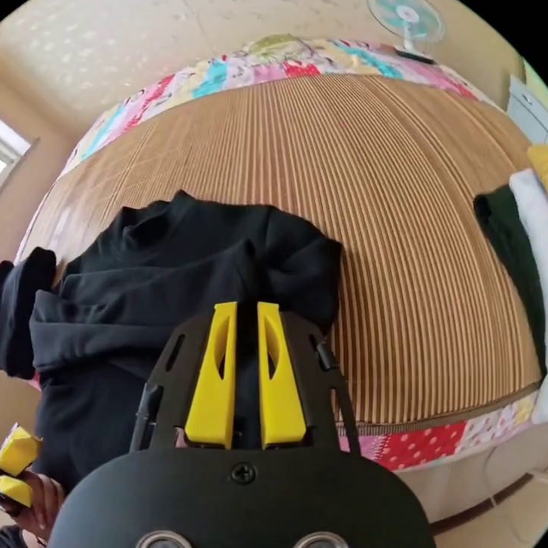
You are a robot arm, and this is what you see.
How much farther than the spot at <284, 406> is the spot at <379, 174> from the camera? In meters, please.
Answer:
0.214 m
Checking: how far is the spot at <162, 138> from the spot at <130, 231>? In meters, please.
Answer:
0.367 m
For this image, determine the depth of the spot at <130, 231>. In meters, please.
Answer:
0.257 m
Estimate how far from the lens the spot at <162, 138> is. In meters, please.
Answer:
0.453 m
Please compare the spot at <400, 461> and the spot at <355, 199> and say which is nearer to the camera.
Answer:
The spot at <400, 461>
